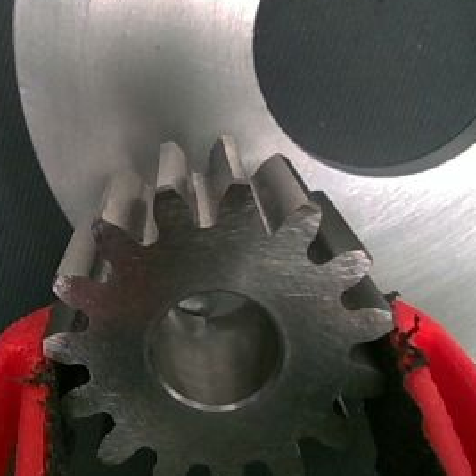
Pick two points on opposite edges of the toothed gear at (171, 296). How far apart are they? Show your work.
Real size ≈ 3.7 cm
Edges: (74, 239), (341, 397)
Size in the image = sqrt((341 - 74)^2 + (397 - 239)^2) = 310 px
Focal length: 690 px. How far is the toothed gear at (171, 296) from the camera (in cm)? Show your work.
Depth = focal length * real size / size in the image = 690 * 3.7 / 310 = 8.2 cm
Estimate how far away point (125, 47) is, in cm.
12.6
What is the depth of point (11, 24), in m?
0.129
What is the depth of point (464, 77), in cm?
13.2
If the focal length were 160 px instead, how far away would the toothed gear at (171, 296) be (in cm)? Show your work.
Depth = focal length * real size / size in the image = 160 * 3.7 / 310 = 1.9 cm
